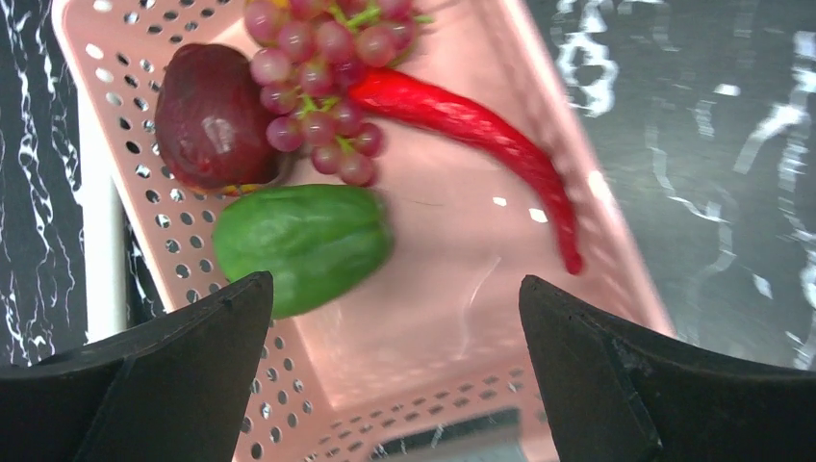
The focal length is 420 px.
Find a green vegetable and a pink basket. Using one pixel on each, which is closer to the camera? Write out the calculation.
Green vegetable: at (303, 245), depth ≈ 20.3 cm
Pink basket: at (462, 318), depth ≈ 24.5 cm
Depths: 20.3 < 24.5
Closer: green vegetable
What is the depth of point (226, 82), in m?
0.21
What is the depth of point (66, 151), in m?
0.34
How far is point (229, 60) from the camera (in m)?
0.22
